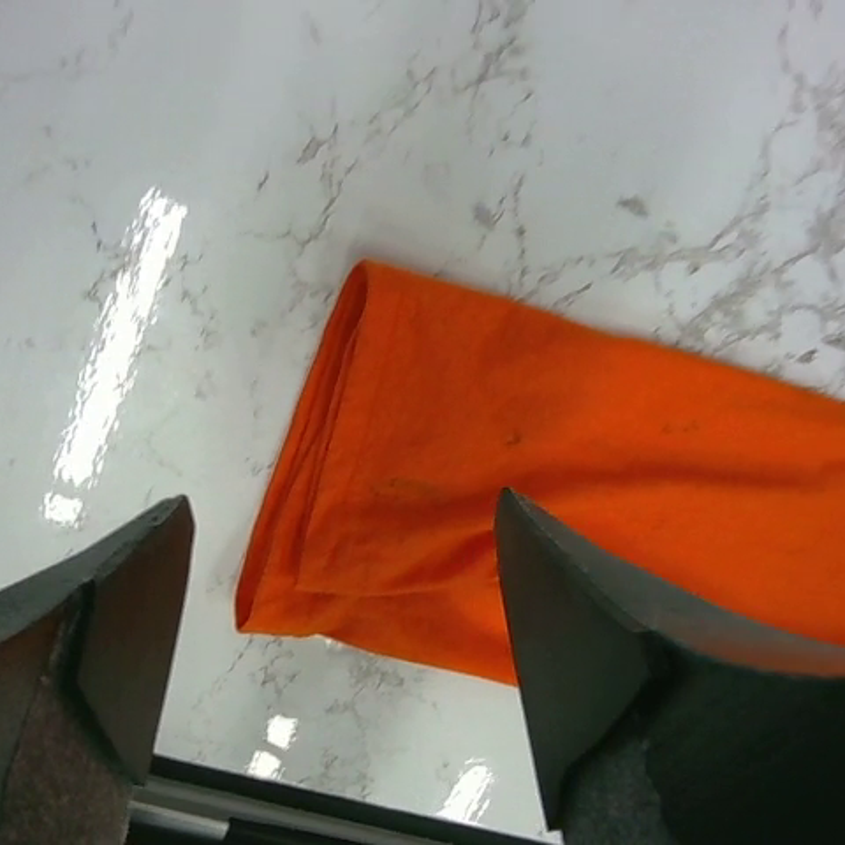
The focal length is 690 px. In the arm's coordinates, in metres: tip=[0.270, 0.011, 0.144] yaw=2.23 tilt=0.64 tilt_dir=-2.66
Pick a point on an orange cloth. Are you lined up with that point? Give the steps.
Orange cloth: at (743, 484)
Where the gripper would land if lowered straight down: (301, 388)
Offset right in the picture ≈ 0.204 m
Offset up in the picture ≈ -0.052 m
Picture right, in the arm's axes = (cos(yaw), sin(yaw)) = (cos(2.23), sin(2.23)) = (-0.612, 0.790)
Picture up, in the arm's axes = (-sin(yaw), cos(yaw)) = (-0.790, -0.612)
Move = offset right × picture right + offset up × picture up = 0.204 × (-0.612, 0.790) + (-0.052) × (-0.790, -0.612) = (-0.084, 0.193) m
New position = tip + move = (0.270, 0.011) + (-0.084, 0.193) = (0.186, 0.204) m
Distance to move = √((-0.084)² + 0.193²) = 0.210 m
Lined up (within 0.02 m)? 0.210 ≥ 0.02, so no
